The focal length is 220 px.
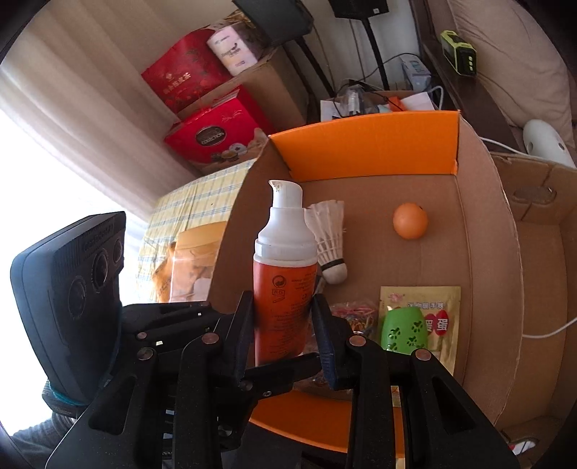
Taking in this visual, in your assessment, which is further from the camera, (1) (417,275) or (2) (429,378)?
(1) (417,275)

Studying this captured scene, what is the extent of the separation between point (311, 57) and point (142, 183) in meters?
0.69

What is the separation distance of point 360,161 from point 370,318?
0.19m

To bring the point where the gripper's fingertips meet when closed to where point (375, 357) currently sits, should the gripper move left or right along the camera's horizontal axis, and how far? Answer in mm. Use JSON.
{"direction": "right", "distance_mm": 32}

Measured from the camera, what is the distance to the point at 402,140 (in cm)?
20.8

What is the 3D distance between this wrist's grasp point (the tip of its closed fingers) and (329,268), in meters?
0.11

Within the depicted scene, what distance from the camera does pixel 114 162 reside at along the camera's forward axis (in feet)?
1.49

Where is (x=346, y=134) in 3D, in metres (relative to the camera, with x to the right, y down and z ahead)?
(0.073, -0.122, 0.228)

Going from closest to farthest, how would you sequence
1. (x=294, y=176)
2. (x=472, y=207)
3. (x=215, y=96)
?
(x=472, y=207)
(x=294, y=176)
(x=215, y=96)

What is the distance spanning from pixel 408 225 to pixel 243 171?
1.022ft

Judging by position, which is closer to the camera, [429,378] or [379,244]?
[429,378]

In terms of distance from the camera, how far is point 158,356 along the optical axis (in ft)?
0.22

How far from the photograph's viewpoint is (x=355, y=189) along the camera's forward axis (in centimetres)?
27.8

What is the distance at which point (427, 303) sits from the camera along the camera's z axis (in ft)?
0.59

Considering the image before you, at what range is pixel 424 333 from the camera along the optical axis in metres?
0.15

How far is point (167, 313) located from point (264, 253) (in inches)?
3.35

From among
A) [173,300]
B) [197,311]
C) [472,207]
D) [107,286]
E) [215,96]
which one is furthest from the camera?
[215,96]

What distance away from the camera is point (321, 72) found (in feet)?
2.03

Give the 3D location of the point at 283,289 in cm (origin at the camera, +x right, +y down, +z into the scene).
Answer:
(0.0, 2.4, 10.5)

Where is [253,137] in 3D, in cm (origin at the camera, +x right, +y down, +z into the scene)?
(-9.0, -31.1, 62.3)

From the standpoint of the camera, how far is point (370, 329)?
19.2cm

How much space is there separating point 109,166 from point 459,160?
72.6 centimetres

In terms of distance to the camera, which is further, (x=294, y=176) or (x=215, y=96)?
(x=215, y=96)

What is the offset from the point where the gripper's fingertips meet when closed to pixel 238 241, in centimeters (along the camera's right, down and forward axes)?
(-4.9, -3.5, 10.4)

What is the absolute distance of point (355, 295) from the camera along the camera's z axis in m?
0.23

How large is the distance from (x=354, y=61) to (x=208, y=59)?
1.895 feet

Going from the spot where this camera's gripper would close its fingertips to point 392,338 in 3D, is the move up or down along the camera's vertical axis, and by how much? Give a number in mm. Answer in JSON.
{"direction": "down", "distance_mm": 50}
